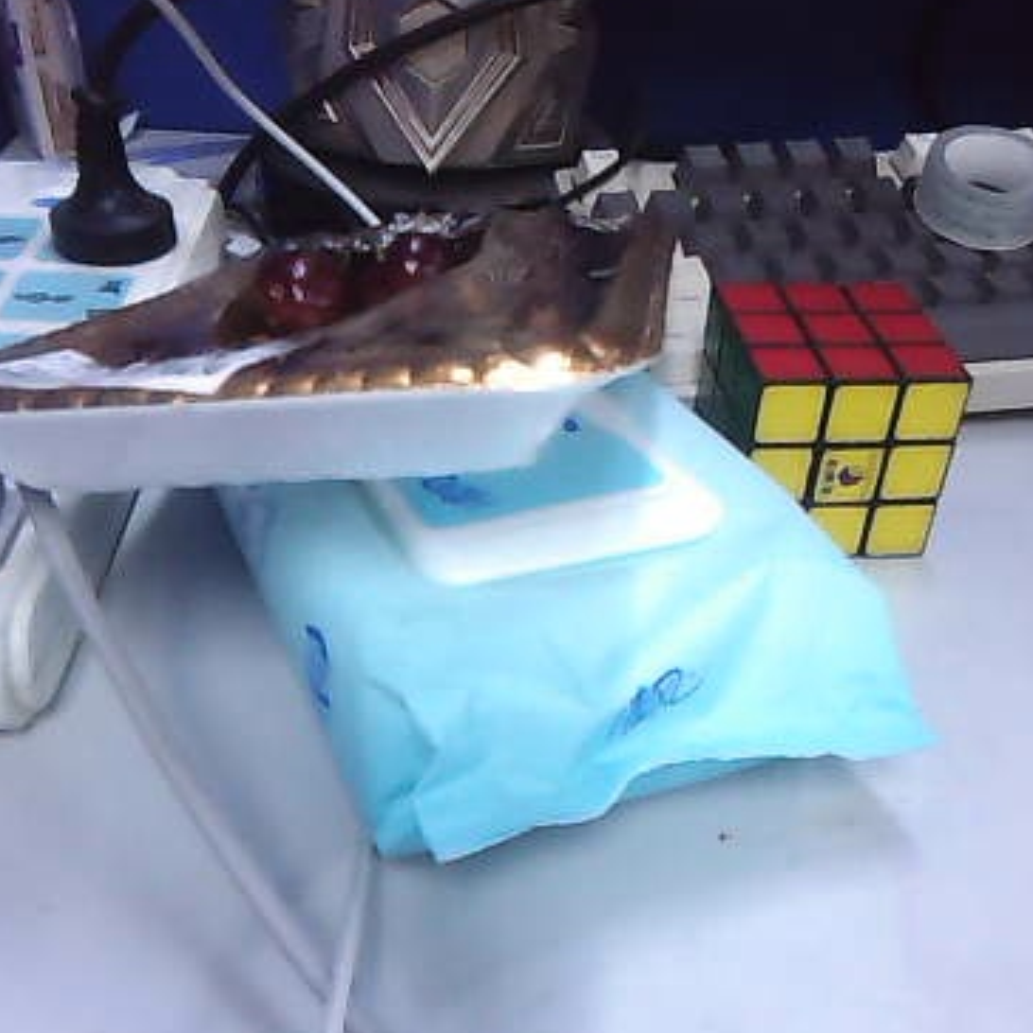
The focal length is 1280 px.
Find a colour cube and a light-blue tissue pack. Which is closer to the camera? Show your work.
Colour cube: pixel (832, 381), depth ≈ 31.7 cm
Light-blue tissue pack: pixel (492, 710), depth ≈ 24.5 cm
Depths: 24.5 < 31.7
Closer to the camera: light-blue tissue pack
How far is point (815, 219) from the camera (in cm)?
44.3
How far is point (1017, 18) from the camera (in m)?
0.588
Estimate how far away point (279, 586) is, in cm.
27.9
